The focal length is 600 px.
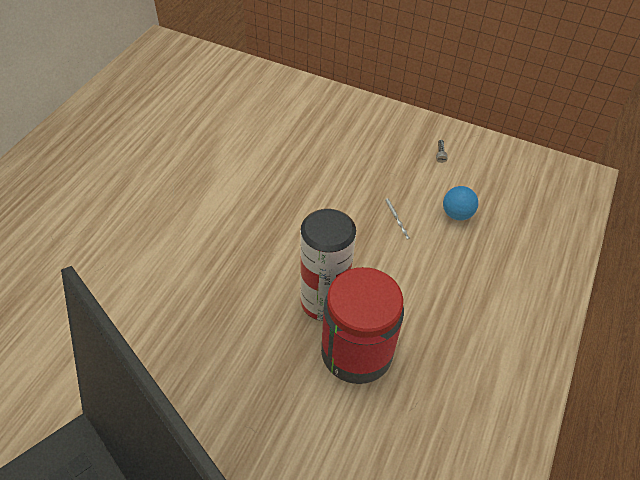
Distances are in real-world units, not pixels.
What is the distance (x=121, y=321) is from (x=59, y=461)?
156mm

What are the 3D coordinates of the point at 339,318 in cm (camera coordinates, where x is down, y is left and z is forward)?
(7.0, -1.7, 53.8)

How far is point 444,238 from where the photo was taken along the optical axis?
29.01 inches

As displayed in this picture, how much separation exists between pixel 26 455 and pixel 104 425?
9.6 centimetres

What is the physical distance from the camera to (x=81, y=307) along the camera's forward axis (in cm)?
43.3

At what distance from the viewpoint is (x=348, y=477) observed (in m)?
0.559

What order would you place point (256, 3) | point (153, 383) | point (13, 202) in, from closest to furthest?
point (153, 383), point (13, 202), point (256, 3)

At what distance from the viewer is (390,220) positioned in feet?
2.469

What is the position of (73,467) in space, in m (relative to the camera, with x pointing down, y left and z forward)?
(0.206, 0.224, 0.546)

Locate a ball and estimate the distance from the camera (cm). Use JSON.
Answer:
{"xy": [460, 203], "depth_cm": 72.4}

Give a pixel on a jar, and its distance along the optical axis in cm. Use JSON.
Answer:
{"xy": [361, 324], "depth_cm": 53.4}

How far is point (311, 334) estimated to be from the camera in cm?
65.1

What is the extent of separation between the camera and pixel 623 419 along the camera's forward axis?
1.400 meters

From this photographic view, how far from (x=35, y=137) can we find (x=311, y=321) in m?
0.476

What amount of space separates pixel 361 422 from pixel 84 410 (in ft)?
0.869

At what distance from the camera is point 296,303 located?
674mm

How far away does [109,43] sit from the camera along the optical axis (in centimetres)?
91.9

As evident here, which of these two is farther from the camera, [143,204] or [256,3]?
[256,3]

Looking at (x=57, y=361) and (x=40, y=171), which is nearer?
(x=57, y=361)
